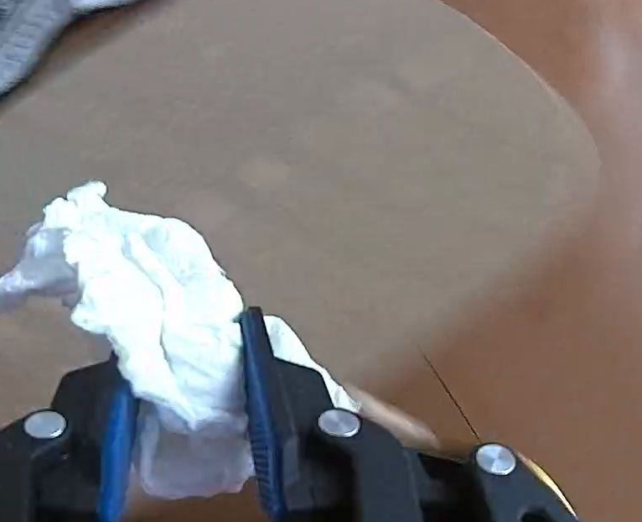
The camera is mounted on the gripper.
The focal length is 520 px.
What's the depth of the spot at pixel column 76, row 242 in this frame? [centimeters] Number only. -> 11.4
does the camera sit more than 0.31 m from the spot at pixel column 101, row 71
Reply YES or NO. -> YES
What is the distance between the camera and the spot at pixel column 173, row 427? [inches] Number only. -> 3.9
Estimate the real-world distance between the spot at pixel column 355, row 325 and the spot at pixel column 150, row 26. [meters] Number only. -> 0.468
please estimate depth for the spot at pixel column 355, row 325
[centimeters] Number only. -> 25.3
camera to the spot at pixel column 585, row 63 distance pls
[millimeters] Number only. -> 917
